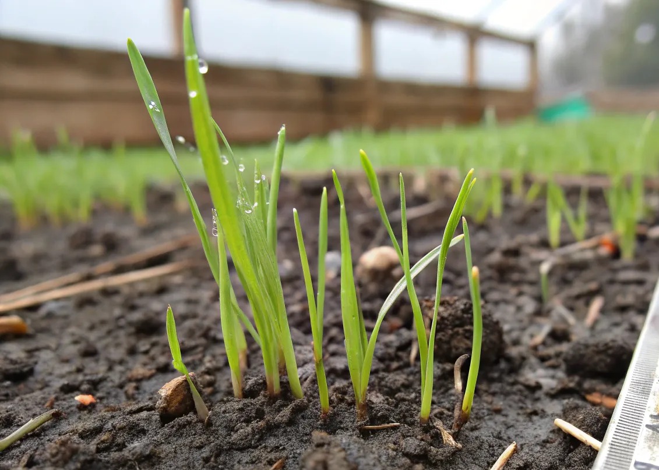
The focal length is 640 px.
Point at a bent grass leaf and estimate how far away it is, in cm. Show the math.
Location: (181, 366)
Endpoints: (166, 308), (204, 421)
Span in pixels = sqrt((204 - 166)^2 + (421 - 308)^2) = 119 px
Real span: about 2.2 cm
Depth = focal length * real span / span in pixels = 640 * 2.2 / 119 = 11.8 cm
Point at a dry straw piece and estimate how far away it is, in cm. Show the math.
Location: (577, 434)
Endpoints: (553, 420), (601, 446)
Span in pixels = sqrt((601 - 553)^2 + (446 - 420)^2) = 55 px
Real span: about 1.1 cm
Depth = focal length * real span / span in pixels = 640 * 1.1 / 55 = 12.8 cm
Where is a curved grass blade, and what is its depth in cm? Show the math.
Location: (438, 291)
Endpoints: (420, 419), (472, 168)
Span in pixels = sqrt((472 - 420)^2 + (419 - 168)^2) = 256 px
Real span: about 4.6 cm
Depth = focal length * real span / span in pixels = 640 * 4.6 / 256 = 11.5 cm
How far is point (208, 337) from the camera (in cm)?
17.0
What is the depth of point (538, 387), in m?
0.150
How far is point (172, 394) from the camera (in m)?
0.125
